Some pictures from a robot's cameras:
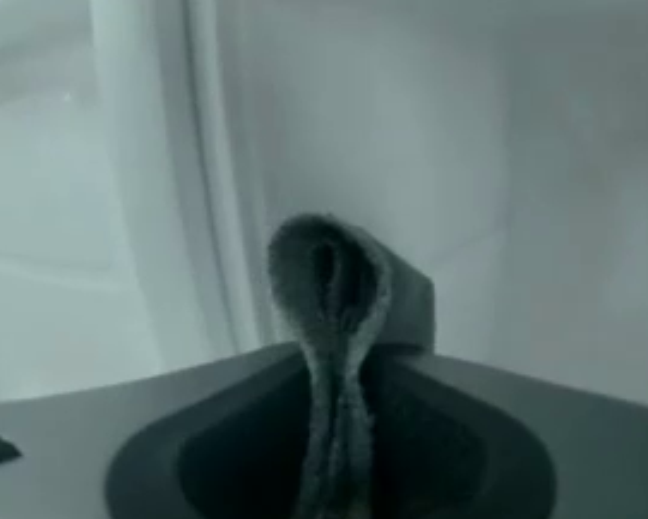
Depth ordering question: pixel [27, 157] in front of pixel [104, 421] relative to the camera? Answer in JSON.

{"value": false}

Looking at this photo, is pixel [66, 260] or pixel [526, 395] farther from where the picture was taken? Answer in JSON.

{"value": "pixel [66, 260]"}

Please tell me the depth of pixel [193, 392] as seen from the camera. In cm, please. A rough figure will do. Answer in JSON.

{"value_cm": 8}

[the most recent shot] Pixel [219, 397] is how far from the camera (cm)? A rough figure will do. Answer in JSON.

{"value_cm": 8}

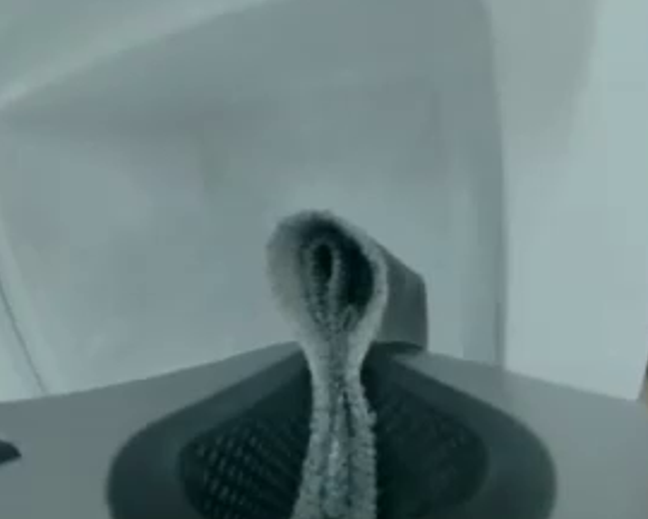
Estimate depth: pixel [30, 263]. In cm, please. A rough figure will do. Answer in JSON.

{"value_cm": 18}

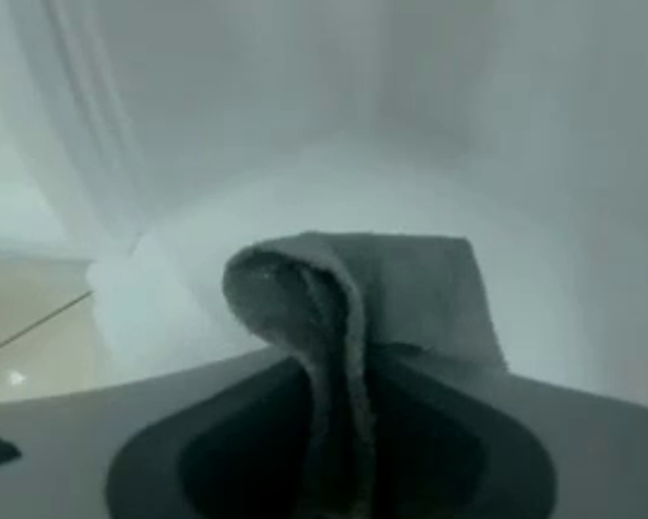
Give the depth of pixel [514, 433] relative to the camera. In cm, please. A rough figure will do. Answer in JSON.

{"value_cm": 7}

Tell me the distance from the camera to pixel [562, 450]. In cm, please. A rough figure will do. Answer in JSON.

{"value_cm": 6}

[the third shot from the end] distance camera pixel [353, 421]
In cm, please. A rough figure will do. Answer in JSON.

{"value_cm": 10}

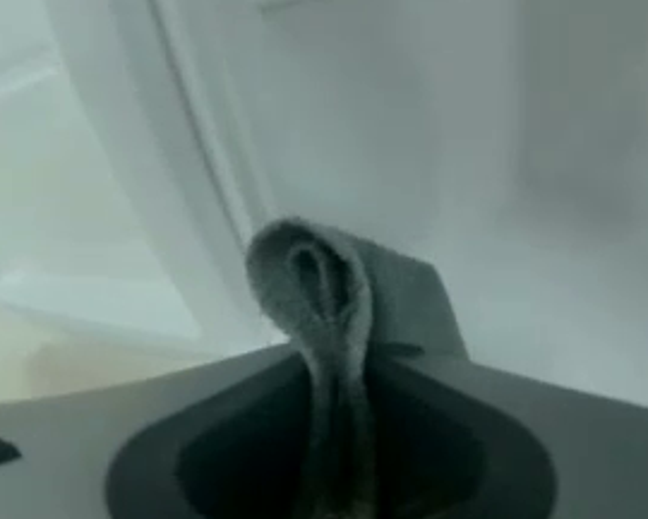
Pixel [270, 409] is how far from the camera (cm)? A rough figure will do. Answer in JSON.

{"value_cm": 9}

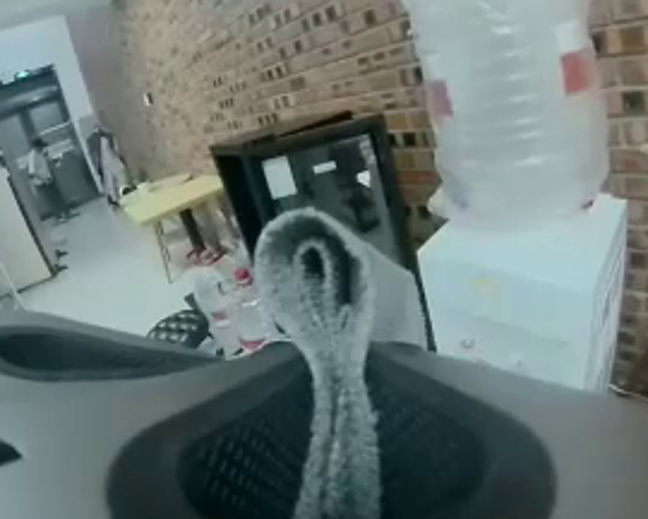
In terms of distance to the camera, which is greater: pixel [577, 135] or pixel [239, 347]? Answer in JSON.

{"value": "pixel [239, 347]"}

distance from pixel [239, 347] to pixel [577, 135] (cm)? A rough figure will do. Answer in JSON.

{"value_cm": 160}

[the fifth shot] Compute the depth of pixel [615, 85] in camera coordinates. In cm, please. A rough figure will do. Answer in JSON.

{"value_cm": 52}

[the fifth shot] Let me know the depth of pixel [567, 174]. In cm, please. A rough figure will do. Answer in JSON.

{"value_cm": 47}

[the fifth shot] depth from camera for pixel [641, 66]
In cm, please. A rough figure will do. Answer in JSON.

{"value_cm": 47}

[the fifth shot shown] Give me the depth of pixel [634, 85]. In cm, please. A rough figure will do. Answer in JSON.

{"value_cm": 50}

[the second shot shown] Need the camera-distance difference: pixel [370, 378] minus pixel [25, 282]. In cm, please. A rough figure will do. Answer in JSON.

{"value_cm": -8}

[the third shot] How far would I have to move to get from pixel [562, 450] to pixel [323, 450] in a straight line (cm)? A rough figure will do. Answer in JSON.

{"value_cm": 7}

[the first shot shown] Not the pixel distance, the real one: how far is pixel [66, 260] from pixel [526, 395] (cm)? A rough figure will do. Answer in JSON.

{"value_cm": 24}

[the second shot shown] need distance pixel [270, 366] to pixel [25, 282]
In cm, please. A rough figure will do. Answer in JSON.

{"value_cm": 18}

